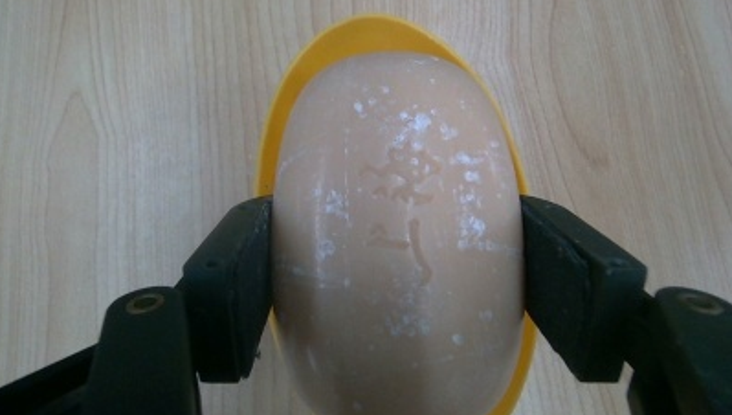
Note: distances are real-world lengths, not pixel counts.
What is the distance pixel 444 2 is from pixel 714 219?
14.6 cm

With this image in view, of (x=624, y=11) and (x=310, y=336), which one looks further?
(x=624, y=11)

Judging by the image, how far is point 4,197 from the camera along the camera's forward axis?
16.8 cm

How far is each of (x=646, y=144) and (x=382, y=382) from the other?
162mm

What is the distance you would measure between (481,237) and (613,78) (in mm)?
143

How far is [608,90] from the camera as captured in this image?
6.77 inches

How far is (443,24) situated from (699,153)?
122 millimetres

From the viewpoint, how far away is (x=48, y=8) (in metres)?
0.181

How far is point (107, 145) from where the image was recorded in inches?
6.71

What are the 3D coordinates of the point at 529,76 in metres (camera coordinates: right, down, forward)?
(0.071, -0.057, 0.173)

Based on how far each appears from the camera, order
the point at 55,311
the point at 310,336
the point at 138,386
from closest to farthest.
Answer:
1. the point at 138,386
2. the point at 310,336
3. the point at 55,311

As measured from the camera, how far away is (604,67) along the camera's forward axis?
17.3cm

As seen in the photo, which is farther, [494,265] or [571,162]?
[571,162]

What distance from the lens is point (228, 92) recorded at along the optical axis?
17.3cm

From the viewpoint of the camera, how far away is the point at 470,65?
0.174m

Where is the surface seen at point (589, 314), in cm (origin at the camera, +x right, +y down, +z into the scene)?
(3.9, 1.9, 6.9)

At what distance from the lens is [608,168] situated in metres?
0.167

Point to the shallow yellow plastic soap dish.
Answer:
(378, 33)
